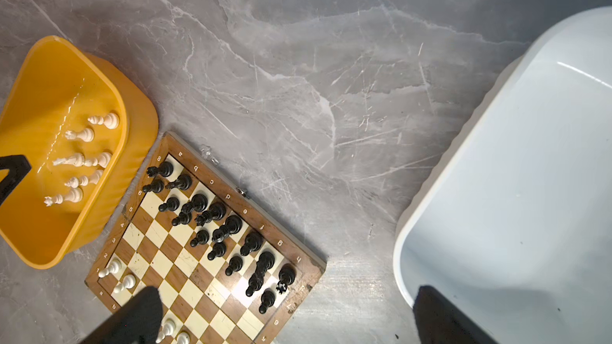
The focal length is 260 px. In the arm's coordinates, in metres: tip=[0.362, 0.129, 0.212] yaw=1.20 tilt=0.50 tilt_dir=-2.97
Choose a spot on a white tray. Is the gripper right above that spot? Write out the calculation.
White tray: at (528, 207)
Spot straight below the gripper: (333, 191)
Error right in the picture ≈ 0.176 m
Error up in the picture ≈ -0.006 m
Picture right, in the arm's axes = (cos(yaw), sin(yaw)) = (cos(1.20), sin(1.20)) = (0.362, 0.932)
Picture up, in the arm's axes = (-sin(yaw), cos(yaw)) = (-0.932, 0.362)
Move = error right × picture right + error up × picture up = 0.176 × (0.362, 0.932) + (-0.006) × (-0.932, 0.362) = (0.069, 0.162) m
Target = tip + move = (0.362, 0.129) + (0.069, 0.162) = (0.431, 0.291) m
Length of the move = √(0.069² + 0.162²) = 0.176 m
Lined up (within 0.02 m)? 0.176 ≥ 0.02, so no
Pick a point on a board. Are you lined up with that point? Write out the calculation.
Board: at (205, 259)
Spot straight below the gripper: (333, 191)
Error right in the picture ≈ -0.150 m
Error up in the picture ≈ -0.082 m
Picture right, in the arm's axes = (cos(yaw), sin(yaw)) = (cos(1.20), sin(1.20)) = (0.362, 0.932)
Picture up, in the arm's axes = (-sin(yaw), cos(yaw)) = (-0.932, 0.362)
Move = error right × picture right + error up × picture up = -0.150 × (0.362, 0.932) + (-0.082) × (-0.932, 0.362) = (0.022, -0.169) m
Target = tip + move = (0.362, 0.129) + (0.022, -0.169) = (0.384, -0.040) m
Length of the move = √(0.022² + (-0.169)²) = 0.170 m
Lined up (within 0.02 m)? 0.170 ≥ 0.02, so no
